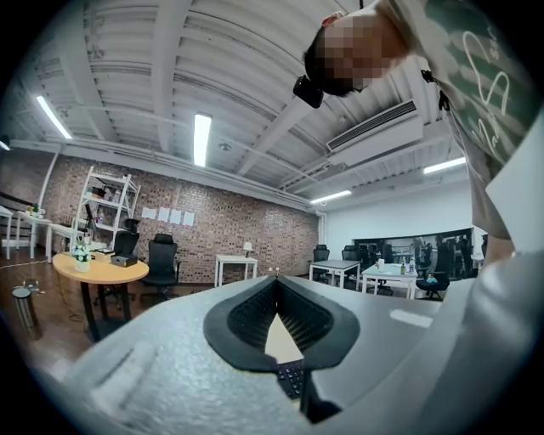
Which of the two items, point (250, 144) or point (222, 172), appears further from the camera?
point (222, 172)

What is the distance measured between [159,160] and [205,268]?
8.227ft

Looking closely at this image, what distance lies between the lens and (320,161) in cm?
246.2

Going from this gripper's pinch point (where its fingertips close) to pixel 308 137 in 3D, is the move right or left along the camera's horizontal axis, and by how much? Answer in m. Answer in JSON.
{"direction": "right", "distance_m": 0.605}

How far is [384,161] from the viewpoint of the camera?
2176 mm

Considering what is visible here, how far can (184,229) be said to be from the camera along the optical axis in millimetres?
2406

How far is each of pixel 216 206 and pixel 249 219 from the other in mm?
901

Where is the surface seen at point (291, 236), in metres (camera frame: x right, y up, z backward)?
(0.608, -0.709, -4.002)

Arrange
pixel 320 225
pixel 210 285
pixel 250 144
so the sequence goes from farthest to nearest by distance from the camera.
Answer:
pixel 320 225, pixel 210 285, pixel 250 144

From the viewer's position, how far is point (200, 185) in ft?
8.95

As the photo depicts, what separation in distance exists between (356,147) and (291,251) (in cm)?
325.1

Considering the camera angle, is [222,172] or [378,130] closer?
[378,130]

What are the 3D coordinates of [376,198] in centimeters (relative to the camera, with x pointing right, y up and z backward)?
(264.9, 40.9, -276.3)

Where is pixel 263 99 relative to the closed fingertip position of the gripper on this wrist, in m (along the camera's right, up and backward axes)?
(-0.125, 1.576, -1.257)

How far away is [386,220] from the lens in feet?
9.69

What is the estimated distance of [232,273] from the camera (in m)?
2.83

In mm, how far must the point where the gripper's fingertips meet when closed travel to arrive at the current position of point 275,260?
3659

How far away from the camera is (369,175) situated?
9.251 feet

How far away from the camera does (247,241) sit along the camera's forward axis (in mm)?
3180

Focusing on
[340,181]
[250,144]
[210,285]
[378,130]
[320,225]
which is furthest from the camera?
[320,225]

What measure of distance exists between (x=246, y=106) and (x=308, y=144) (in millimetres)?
1221

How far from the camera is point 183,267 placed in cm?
226.9

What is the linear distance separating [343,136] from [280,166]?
1564mm

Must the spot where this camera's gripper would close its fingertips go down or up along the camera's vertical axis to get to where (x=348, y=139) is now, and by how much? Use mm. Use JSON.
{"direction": "up", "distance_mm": 1121}

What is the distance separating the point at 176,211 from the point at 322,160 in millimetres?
3241

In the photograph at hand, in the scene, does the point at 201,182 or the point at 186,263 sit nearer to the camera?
the point at 186,263

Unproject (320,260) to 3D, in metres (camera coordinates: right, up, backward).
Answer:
(1.389, -1.361, -3.533)
